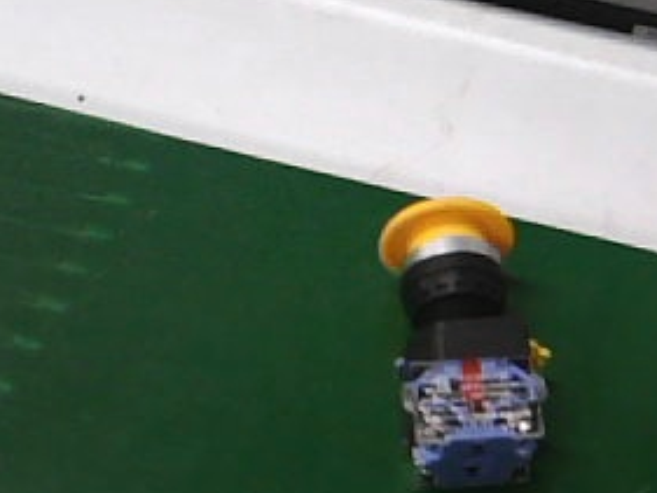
Question: Distance of the button from camera < 600 millimetres? Reply YES or NO. If it isn't there, say "can't see it".
Answer: YES

